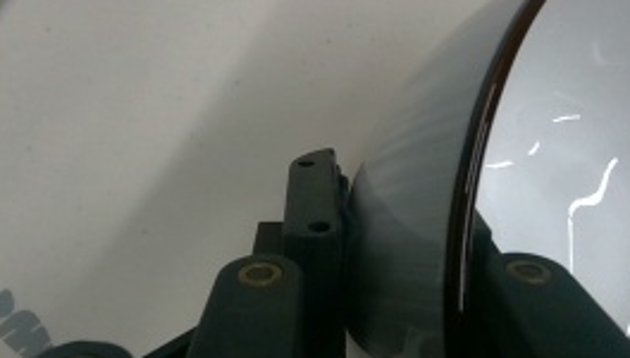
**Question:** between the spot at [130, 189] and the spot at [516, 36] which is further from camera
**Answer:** spot at [130, 189]

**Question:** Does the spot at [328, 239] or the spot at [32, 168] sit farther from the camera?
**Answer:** spot at [32, 168]

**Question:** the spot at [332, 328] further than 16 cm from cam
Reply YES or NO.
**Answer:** NO

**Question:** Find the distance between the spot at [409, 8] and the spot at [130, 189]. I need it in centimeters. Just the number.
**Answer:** 8.7

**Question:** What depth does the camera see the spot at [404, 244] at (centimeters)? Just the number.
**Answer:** 7.8

